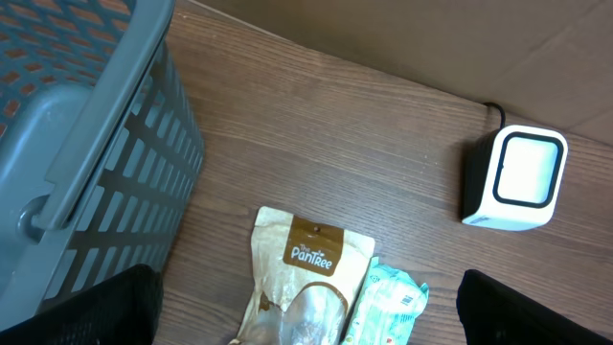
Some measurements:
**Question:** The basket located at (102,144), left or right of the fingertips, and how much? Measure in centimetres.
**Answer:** Just about 8.8 cm left.

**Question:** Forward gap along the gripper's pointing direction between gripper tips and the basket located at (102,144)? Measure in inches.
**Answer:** Approx. 2.2 in.

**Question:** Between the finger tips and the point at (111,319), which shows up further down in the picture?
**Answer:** In the picture, the point at (111,319) appears further down.

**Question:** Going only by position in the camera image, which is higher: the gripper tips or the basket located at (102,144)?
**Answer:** In the camera image, the basket located at (102,144) appears higher than the gripper tips.

